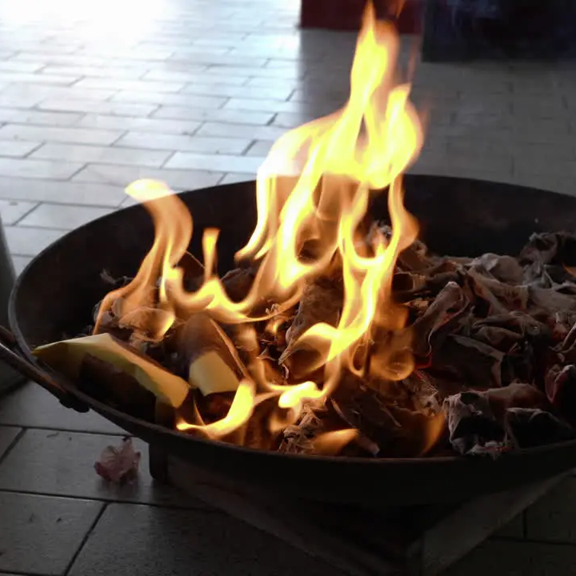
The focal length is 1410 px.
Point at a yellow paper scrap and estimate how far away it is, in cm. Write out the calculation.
Pixel: (118, 360)
Edges: (36, 347), (234, 389)
Span in pixels = √((234 − 36)² + (389 − 347)²) = 202 px
Physical span ≈ 13.9 cm
Depth = focal length × physical span / span in pixels = 1410 × 13.9 / 202 = 97.0 cm
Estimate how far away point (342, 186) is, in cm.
113.9
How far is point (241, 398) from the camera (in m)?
0.972
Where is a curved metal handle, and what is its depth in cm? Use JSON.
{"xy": [14, 358], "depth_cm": 90.8}
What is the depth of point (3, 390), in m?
1.265
